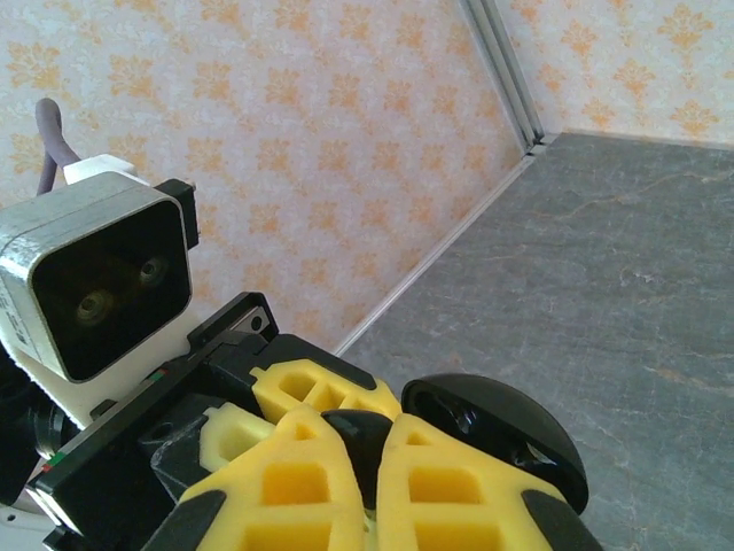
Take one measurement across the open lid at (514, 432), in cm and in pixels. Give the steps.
Real size ≈ 4.0 cm
Opposite edges: (422, 378), (585, 473)
Size in pixels = √((585 − 422)² + (473 − 378)²) = 189 px
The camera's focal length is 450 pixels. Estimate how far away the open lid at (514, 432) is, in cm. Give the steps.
Distance from the camera = focal length × real size ÷ size in pixels = 450 × 4.0 ÷ 189 = 9.5 cm
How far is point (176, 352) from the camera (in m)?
0.159
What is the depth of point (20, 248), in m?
0.095
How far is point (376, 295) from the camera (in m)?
0.824
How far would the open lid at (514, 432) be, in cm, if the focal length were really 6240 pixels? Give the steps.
Distance from the camera = focal length × real size ÷ size in pixels = 6240 × 4.0 ÷ 189 = 132.1 cm
